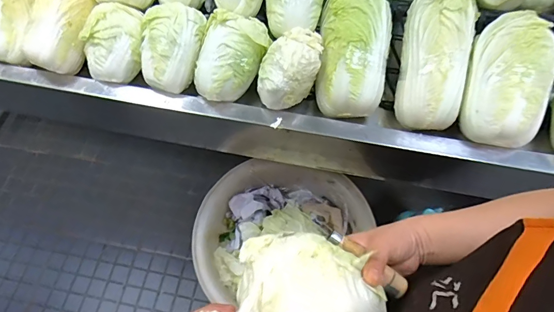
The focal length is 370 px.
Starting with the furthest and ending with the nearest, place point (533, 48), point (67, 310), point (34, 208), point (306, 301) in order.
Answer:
point (34, 208), point (67, 310), point (533, 48), point (306, 301)

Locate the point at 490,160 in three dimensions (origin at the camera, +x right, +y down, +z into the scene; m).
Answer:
(0.341, 0.007, 0.595)

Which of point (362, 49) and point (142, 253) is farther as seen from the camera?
point (142, 253)

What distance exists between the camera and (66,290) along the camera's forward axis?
1262mm

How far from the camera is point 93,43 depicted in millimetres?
616

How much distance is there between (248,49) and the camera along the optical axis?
0.610 meters

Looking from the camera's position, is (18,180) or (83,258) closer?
(83,258)

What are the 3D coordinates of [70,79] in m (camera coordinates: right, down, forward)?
(-0.377, -0.139, 0.674)

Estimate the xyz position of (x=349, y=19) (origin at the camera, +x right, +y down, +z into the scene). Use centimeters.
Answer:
(11.4, -21.5, 58.4)

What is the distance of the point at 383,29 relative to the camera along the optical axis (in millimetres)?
601

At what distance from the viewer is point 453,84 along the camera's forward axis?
573 mm

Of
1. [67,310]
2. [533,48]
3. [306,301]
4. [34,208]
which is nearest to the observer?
[306,301]

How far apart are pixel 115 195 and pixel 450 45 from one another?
125.6 cm

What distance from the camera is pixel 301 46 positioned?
0.580m

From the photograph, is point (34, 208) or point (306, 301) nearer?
point (306, 301)

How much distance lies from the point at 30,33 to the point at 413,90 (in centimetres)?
64.4

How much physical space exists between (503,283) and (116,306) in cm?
127.7

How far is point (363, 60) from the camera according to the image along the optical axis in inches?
23.28

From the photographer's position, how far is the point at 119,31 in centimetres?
61.7

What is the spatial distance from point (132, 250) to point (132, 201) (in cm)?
19.0

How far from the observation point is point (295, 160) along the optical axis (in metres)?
0.978

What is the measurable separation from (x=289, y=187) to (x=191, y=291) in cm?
52.6

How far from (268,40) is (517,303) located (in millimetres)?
512
